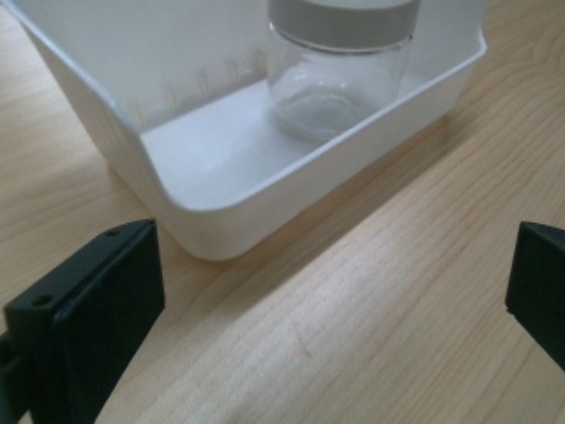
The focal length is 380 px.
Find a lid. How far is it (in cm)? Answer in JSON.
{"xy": [334, 23], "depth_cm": 17.2}
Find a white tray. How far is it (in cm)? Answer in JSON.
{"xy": [154, 62], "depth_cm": 23.3}
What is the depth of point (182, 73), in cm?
24.9
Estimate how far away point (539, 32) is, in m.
0.373
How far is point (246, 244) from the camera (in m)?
0.176
